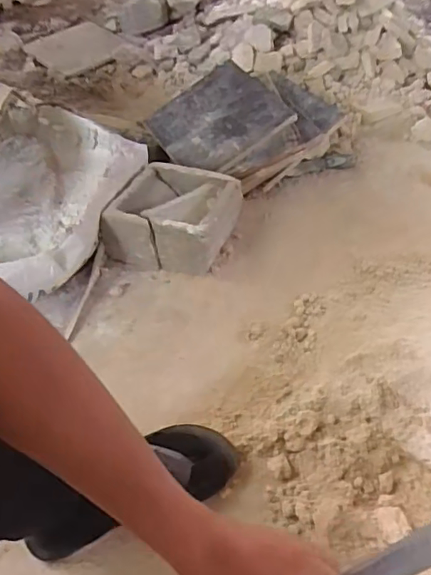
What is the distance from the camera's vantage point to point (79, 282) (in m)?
0.919

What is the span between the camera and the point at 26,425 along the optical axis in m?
0.310

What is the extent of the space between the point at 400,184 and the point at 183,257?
0.547 metres

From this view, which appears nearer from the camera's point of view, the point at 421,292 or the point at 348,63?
the point at 421,292

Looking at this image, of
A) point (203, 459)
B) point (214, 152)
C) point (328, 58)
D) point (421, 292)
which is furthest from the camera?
point (328, 58)

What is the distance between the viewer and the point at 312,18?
1.393m

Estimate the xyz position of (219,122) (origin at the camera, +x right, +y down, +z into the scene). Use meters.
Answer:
(0.007, -0.332, 1.074)

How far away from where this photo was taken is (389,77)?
4.554 feet

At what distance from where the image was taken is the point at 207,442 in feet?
2.274

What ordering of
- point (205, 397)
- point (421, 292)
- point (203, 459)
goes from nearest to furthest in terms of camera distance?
point (203, 459), point (205, 397), point (421, 292)

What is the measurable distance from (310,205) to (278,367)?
1.448ft

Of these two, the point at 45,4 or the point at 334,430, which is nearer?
the point at 334,430

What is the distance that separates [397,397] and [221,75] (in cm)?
78.7

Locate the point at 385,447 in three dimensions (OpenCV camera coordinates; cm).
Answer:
(22.4, 21.1, 69.3)

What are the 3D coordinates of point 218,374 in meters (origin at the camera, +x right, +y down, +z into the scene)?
(0.004, 0.132, 0.802)

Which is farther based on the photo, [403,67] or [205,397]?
[403,67]

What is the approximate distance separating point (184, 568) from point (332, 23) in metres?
1.413

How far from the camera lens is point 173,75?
4.477 ft

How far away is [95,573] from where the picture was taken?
61.5 cm

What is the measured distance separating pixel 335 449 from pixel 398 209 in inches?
23.76

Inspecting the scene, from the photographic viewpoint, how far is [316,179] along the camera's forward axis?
3.820ft

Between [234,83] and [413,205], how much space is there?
453 mm

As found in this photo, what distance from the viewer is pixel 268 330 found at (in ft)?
2.793
